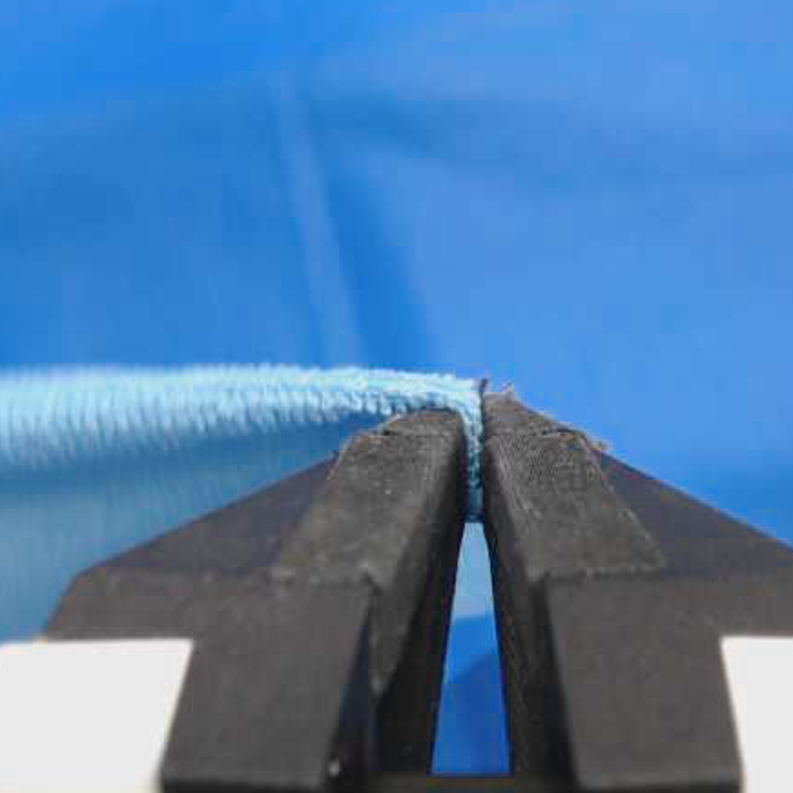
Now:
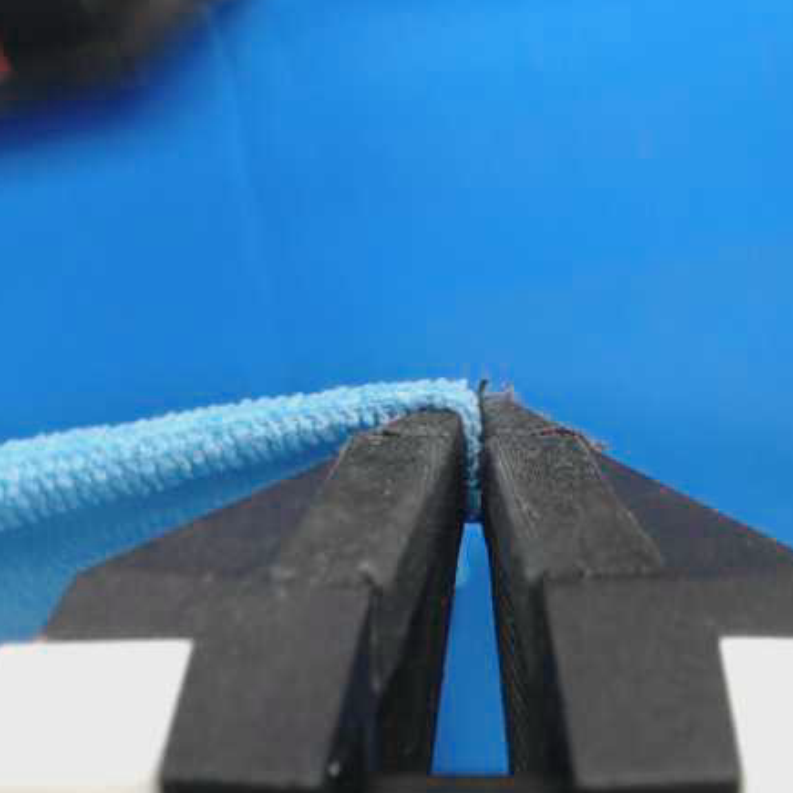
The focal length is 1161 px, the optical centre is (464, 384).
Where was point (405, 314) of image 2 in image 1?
[409, 80]
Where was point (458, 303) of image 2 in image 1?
[453, 71]
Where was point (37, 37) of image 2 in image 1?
out of view
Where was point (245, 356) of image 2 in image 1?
[276, 114]
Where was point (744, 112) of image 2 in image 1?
out of view
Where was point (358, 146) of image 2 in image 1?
out of view
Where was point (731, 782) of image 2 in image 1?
on the gripper
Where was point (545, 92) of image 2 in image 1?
out of view
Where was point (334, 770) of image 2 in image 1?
on the gripper
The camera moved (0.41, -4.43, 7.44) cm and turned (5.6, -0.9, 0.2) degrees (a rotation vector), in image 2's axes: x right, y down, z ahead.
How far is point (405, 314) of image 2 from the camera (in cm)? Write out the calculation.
Same point in image 1: (409, 80)
Lens distortion: small
Without the rotation = (409, 80) rotated by (-5.6, 0.9, -0.2) degrees = (427, 199)
Disparity in y = 199 - 314 = -115 px
Pixels from centre = 199 - 384 = -185 px
Depth = (focal length * move down - pixels from centre * move ahead) / disparity = (1161 * (-4.43) - (-185) * 7.44) / (-115) = (-5143.23 - (-1376.4)) / (-115) = -3766.83 / (-115) = 32.8 cm
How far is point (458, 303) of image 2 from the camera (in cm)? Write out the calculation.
Same point in image 1: (453, 71)
Lens distortion: small
Without the rotation = (453, 71) rotated by (-5.6, 0.9, -0.2) degrees = (470, 190)
Disparity in y = 190 - 303 = -113 px
Pixels from centre = 190 - 384 = -194 px
Depth = (focal length * move down - pixels from centre * move ahead) / disparity = (1161 * (-4.43) - (-194) * 7.44) / (-113) = (-5143.23 - (-1443.36)) / (-113) = -3699.87 / (-113) = 32.7 cm
